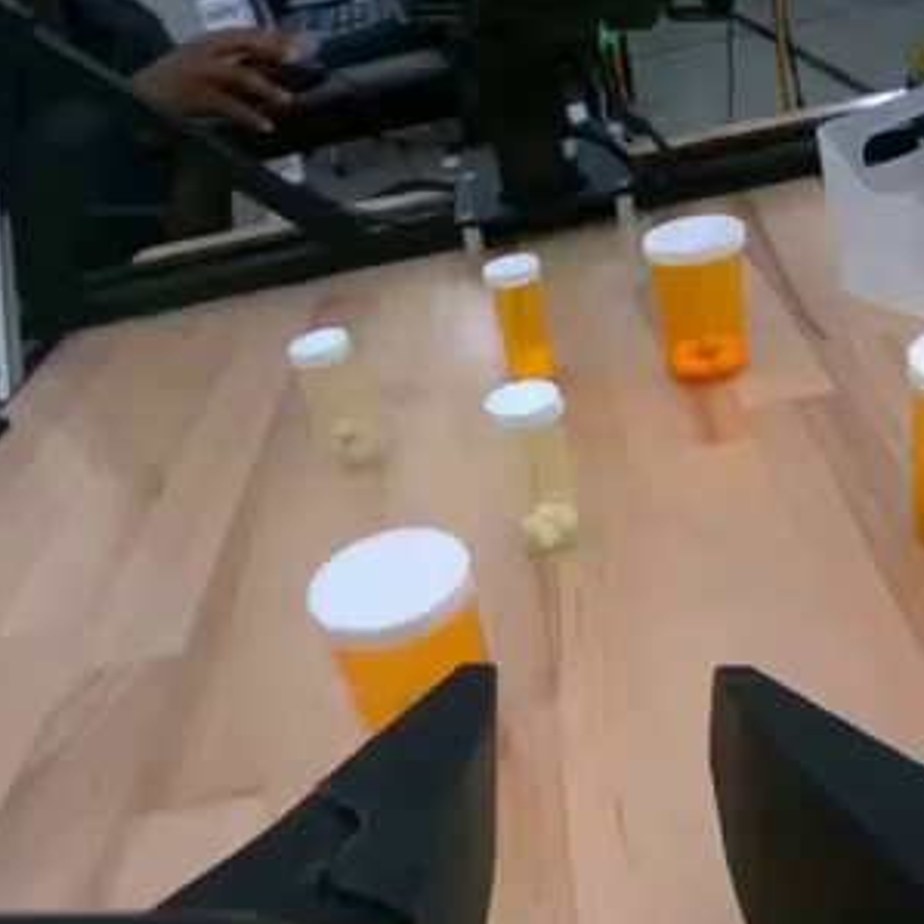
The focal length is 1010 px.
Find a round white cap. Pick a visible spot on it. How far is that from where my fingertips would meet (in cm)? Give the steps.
Where the fingertips would meet: pixel (623, 700), depth: about 10.9 cm
Round white cap: pixel (690, 242), depth: about 43.9 cm
Forward = object depth - fingertip depth = 43.9 - 10.9 = 33.0 cm
Right of the fingertips: about 6.2 cm
Down from the fingertips: about -14.4 cm
Distance = sqrt(forward^2 + right^2 + down^2) = sqrt(33.0^2 + 6.2^2 + (-14.4)^2) = 36.5 cm
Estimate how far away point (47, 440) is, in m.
0.566
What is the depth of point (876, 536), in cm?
35.0
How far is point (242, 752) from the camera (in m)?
0.322
